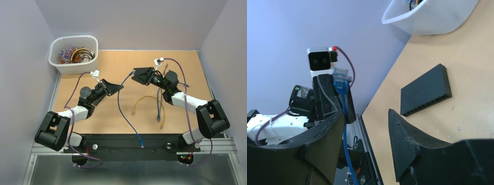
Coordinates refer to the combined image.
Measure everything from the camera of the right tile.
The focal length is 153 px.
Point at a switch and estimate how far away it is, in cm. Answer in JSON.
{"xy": [426, 92], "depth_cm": 40.7}
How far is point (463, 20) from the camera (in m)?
0.415
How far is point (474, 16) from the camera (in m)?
0.402
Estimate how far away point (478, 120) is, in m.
0.288
